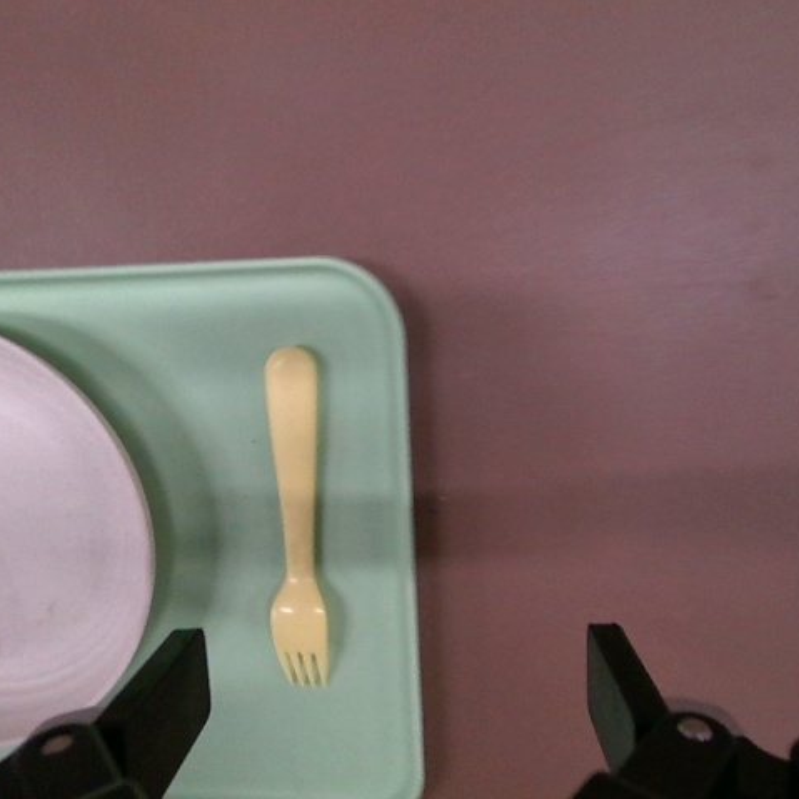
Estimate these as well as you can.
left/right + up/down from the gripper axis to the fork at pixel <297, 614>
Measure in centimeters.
left 5.1, down 4.7
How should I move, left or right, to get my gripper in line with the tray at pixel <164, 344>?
left
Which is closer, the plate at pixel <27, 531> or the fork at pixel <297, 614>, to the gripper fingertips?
fork
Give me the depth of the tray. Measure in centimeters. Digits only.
27.2
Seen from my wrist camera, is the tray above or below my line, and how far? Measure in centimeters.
up 7.1
